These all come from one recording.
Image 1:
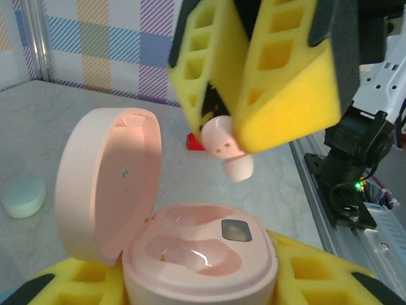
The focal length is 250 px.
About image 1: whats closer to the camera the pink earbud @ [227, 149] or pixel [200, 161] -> The pink earbud @ [227, 149].
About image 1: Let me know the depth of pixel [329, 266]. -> 6 cm.
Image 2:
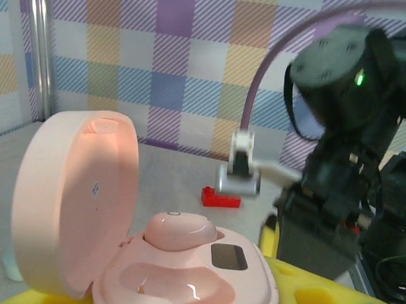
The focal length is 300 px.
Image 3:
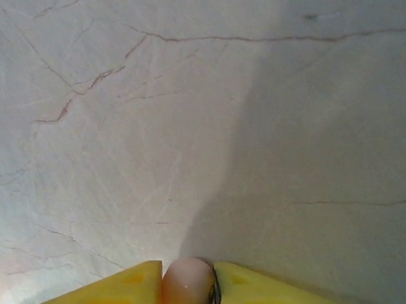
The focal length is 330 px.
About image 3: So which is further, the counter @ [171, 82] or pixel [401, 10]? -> The counter @ [171, 82].
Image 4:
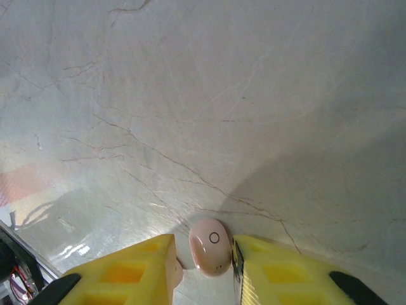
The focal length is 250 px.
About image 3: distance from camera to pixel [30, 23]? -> 10 cm.
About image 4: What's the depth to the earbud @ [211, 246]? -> 10 cm.
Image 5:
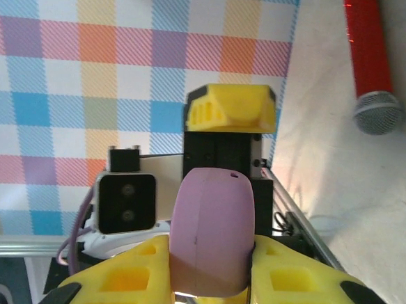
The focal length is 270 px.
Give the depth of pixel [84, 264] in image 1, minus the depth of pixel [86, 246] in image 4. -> -14 cm.
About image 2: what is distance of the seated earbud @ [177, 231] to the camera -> 8 cm.
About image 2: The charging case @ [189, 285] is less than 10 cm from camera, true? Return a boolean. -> True
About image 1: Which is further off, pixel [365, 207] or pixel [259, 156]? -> Pixel [259, 156].
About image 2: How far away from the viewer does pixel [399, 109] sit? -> 28 cm.
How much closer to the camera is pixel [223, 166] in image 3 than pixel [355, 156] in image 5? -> 32 cm.
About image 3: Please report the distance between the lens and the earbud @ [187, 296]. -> 8 cm.
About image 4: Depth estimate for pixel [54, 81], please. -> 15 cm.
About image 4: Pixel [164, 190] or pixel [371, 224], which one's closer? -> Pixel [371, 224].
